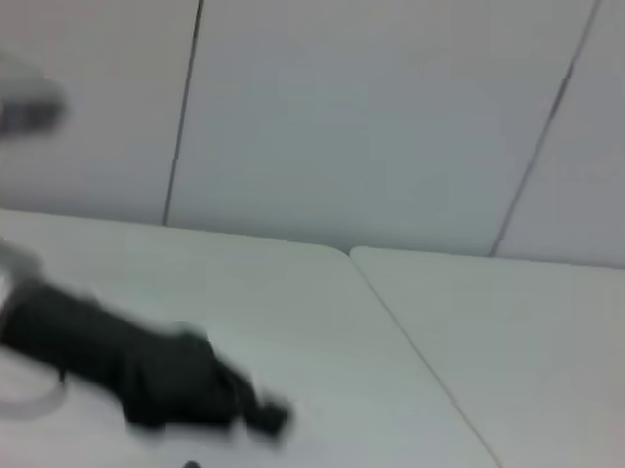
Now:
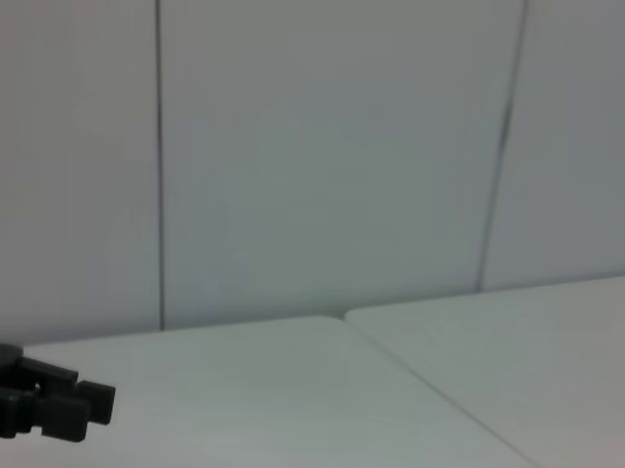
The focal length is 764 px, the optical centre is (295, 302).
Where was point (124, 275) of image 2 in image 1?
[134, 160]
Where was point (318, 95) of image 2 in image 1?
[375, 16]
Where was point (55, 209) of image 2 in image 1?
[75, 76]
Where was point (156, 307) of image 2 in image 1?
[162, 200]
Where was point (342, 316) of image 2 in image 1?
[347, 251]
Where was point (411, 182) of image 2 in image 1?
[451, 130]
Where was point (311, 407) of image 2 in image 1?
[287, 344]
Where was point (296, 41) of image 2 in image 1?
out of view
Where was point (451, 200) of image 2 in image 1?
[487, 157]
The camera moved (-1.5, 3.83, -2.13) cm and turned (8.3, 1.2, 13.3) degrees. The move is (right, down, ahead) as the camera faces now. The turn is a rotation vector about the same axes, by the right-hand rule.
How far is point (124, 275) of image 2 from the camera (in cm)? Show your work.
In image 1: (134, 160)
Lens distortion: small
With the camera's turn undone = (134, 160) rotated by (-8.3, -1.2, -13.3) degrees = (104, 313)
Shift in y = 313 − 275 = 38 px
Pixels from centre = 313 − 302 = 11 px
Depth = (focal length × move down − pixels from centre × move ahead) / shift = (764 × 3.83 − 11 × (-2.13)) / 38 = (2926.12 − (-23.43)) / 38 = 2949.55 / 38 = 77.6 cm
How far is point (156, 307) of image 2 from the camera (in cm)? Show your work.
In image 1: (162, 200)
Lens distortion: small
With the camera's turn undone = (162, 200) rotated by (-8.3, -1.2, -13.3) degrees = (139, 345)
Shift in y = 345 − 307 = 38 px
Pixels from centre = 345 − 302 = 43 px
Depth = (focal length × move down − pixels from centre × move ahead) / shift = (764 × 3.83 − 43 × (-2.13)) / 38 = (2926.12 − (-91.59)) / 38 = 3017.71 / 38 = 79.4 cm
